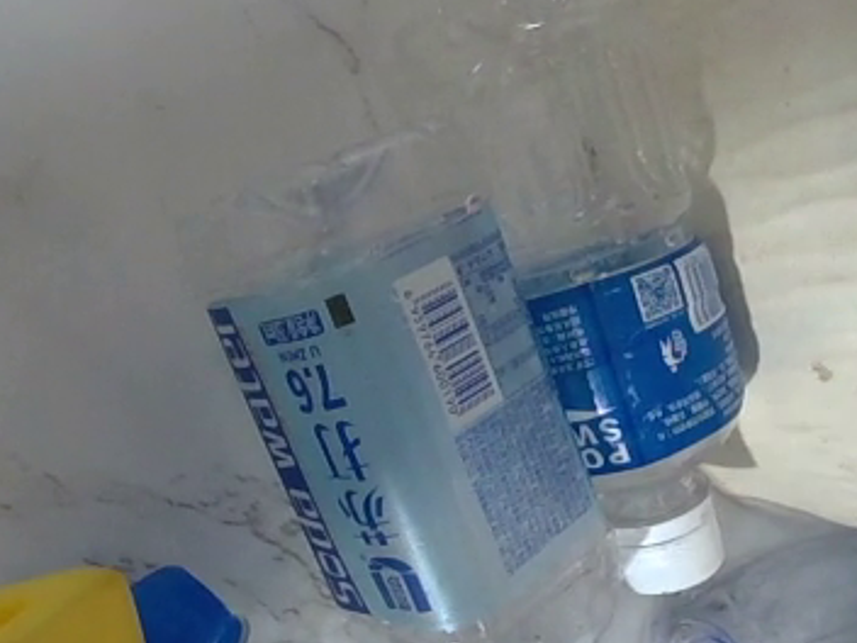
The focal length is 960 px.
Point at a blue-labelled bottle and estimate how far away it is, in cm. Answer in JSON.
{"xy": [373, 330], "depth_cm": 18.1}
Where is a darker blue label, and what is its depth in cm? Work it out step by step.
Location: (639, 342)
Opposite edges: (615, 273), (678, 452)
Size in pixels = √((678 - 615)² + (452 - 273)²) = 190 px
Physical size ≈ 4.6 cm
Distance from the camera = focal length × physical size / size in pixels = 960 × 4.6 / 190 = 23.2 cm
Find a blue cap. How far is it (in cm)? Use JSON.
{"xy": [193, 636], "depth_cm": 17.7}
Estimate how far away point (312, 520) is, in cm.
20.9
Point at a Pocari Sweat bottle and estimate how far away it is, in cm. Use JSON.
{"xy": [534, 64], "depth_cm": 26.8}
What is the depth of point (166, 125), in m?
0.213
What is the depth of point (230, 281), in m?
0.219
